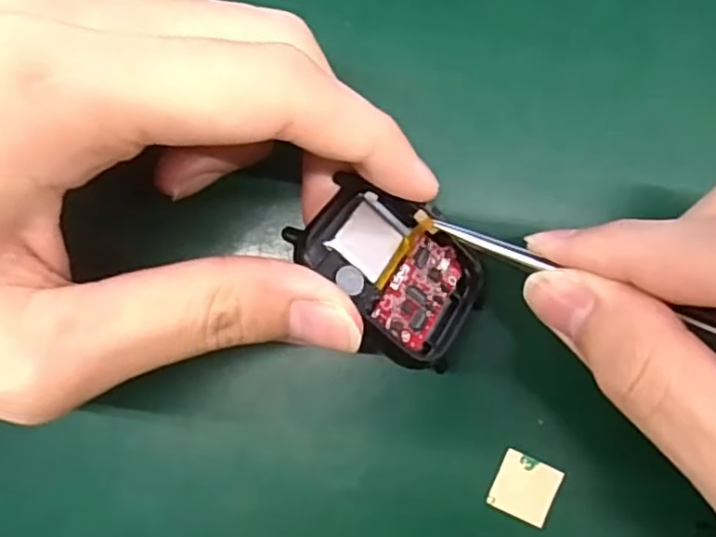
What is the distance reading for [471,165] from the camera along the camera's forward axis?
17.0cm

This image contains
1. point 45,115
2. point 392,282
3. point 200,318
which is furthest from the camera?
point 392,282

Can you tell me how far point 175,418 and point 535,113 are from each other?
126 mm

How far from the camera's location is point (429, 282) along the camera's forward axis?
6.16 inches

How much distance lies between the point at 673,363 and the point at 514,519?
6.6 cm

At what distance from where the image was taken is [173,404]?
170mm

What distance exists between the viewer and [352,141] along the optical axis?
0.445 feet

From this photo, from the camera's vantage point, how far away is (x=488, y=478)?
163 millimetres

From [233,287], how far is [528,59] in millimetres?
101

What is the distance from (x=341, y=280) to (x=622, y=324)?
0.061m

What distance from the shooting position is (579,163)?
6.60 inches

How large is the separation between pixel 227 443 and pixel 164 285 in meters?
0.057

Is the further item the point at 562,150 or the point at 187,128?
the point at 562,150

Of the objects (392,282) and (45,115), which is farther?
(392,282)

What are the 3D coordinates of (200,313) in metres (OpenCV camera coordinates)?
(-0.032, 0.009, 0.130)

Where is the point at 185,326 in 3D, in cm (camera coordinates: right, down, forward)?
(-3.5, 1.2, 13.0)

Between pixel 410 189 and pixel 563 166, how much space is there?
47 mm

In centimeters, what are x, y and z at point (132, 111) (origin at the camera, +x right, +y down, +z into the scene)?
(-3.9, -2.7, 11.2)

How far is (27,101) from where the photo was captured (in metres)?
0.104

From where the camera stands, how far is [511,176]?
16.9cm

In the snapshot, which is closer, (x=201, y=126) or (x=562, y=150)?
(x=201, y=126)

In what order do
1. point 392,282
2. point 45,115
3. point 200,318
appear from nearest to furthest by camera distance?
point 45,115, point 200,318, point 392,282

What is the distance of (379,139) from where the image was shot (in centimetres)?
14.0
